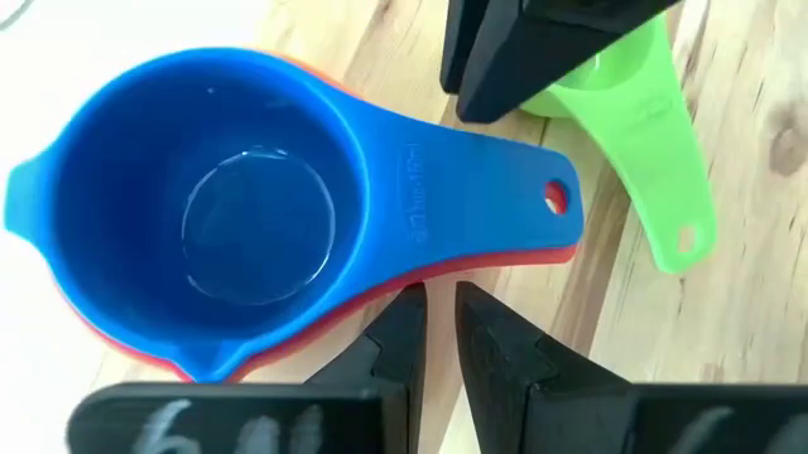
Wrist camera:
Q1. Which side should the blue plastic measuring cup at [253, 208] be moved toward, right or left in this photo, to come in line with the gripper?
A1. Right.

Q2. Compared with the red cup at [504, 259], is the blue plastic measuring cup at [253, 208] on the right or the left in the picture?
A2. Left.

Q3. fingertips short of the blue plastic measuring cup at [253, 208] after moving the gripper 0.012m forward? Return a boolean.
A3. True

